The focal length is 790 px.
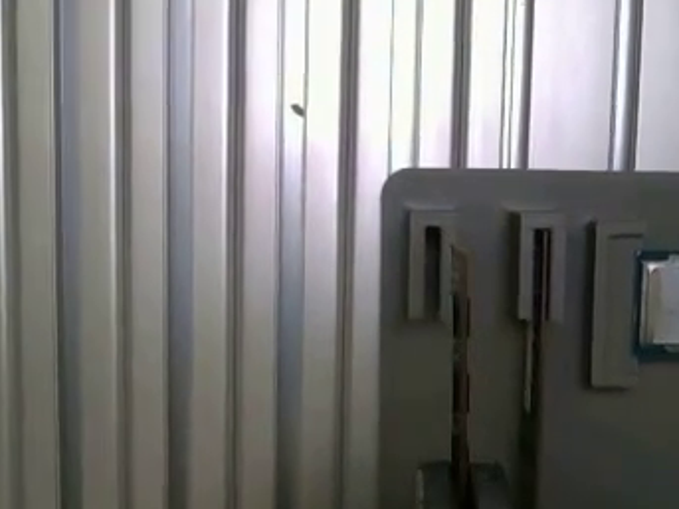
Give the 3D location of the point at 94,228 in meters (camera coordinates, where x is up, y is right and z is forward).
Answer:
(0.009, -0.087, 0.286)

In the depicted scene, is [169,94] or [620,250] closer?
[620,250]

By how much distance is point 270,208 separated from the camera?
0.927 ft

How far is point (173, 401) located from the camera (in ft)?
0.95

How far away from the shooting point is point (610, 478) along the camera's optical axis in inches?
10.78

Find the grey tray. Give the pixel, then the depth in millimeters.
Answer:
(598, 464), 274 millimeters

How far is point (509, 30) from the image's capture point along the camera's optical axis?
27.3cm

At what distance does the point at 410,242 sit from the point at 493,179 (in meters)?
0.04

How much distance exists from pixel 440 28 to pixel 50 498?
8.72 inches

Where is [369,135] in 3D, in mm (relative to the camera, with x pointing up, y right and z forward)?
(42, 11, 279)

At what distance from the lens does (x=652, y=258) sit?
25.8 centimetres

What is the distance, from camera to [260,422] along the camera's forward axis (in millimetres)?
288

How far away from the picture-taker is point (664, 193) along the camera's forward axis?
0.873 feet

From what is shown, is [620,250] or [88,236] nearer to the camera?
[620,250]

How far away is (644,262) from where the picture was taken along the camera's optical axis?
0.26 metres

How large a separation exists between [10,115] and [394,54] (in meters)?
0.14

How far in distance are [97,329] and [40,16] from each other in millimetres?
111

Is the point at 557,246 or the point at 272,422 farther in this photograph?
the point at 272,422
